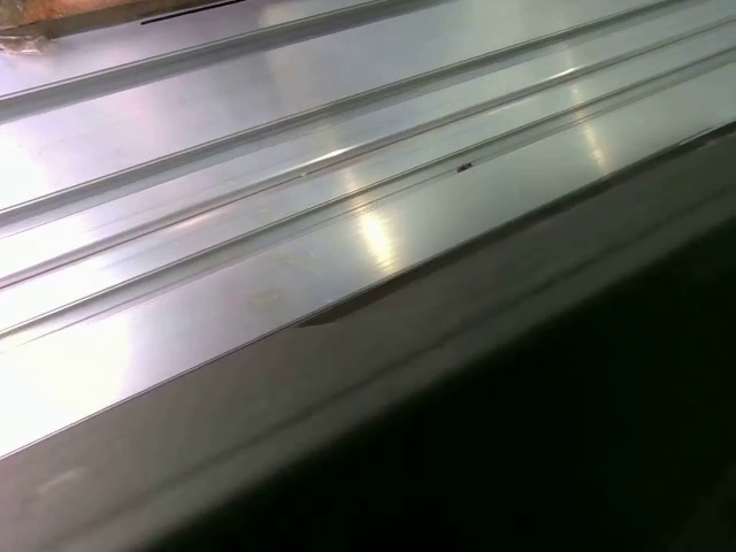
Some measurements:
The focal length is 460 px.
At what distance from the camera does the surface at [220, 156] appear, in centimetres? ~18.6 cm
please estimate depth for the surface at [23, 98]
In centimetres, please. ~16.6 cm
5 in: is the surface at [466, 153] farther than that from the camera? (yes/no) yes
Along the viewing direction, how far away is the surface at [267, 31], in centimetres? ~19.4 cm
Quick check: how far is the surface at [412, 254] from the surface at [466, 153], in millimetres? ~60 mm
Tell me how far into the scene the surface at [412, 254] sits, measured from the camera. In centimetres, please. ~20.8 cm
